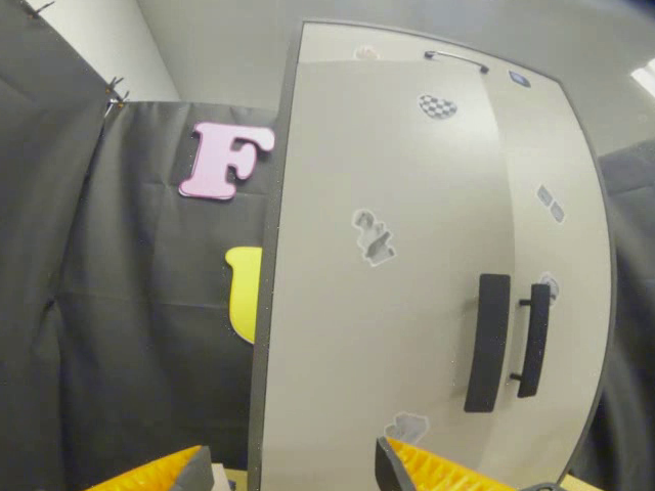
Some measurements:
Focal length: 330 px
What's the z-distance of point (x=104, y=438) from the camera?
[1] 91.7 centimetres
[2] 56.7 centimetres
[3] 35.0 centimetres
2

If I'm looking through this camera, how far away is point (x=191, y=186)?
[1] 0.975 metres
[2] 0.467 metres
1

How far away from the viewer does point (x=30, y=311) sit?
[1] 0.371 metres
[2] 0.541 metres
2

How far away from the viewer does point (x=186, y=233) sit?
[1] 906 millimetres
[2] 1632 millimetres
1

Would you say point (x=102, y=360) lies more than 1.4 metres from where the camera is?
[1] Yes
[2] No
2

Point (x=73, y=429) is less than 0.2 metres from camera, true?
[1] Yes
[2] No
2

